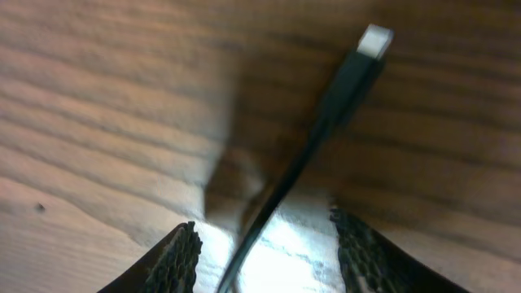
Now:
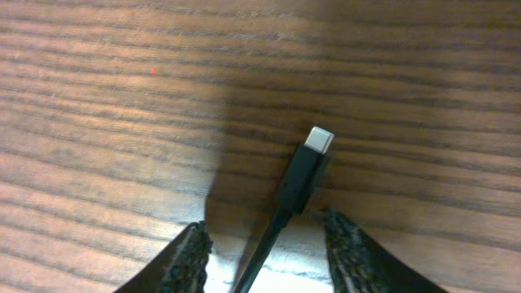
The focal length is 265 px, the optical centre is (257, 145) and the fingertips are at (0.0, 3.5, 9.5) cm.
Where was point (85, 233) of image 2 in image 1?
[111, 144]
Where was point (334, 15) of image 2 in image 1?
out of view
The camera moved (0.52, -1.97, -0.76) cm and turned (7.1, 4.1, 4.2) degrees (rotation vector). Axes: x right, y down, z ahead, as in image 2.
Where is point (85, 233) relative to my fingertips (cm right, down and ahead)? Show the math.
Same point in image 1: (111, 144)
Lens distortion: small
Without the rotation = (111, 144) rotated by (-7.1, -4.1, -4.2) degrees = (85, 190)
Shift in y = 190 − 233 = -43 px
Pixels from centre = 190 − 145 = 45 px
Depth = (focal length × move down − pixels from centre × move ahead) / shift = (265 × (-1.97) − 45 × (-0.76)) / (-43) = (-522.05 − (-34.2)) / (-43) = -487.85 / (-43) = 11.3 cm
Right of the camera = (x − centre x) × depth / focal length = (85 − 257) × 11.3 / 265 = -7.3 cm
Down from the camera = (y − centre y) × depth / focal length = (233 − 145) × 11.3 / 265 = 3.8 cm
From the fingertips = (right, down, depth) − fingertips = (-7.3, 3.8, 11.3) − (0.0, 3.5, 9.5) = (-7.3, 0.3, 1.8) cm
Between the fingers? no
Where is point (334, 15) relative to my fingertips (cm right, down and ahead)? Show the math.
Same point in image 1: out of view, so can't triangulate
Depth by eye ≈ 8.8 cm
Right of the camera = (x − centre x) × depth / focal length = (334 − 257) × 8.8 / 265 = 2.6 cm
Down from the camera = (y − centre y) × depth / focal length = (15 − 145) × 8.8 / 265 = -4.3 cm
From the fingertips = (right, down, depth) − fingertips = (2.6, -4.3, 8.8) − (0.0, 3.5, 9.5) = (2.6, -7.8, -0.7) cm
Between the fingers? no
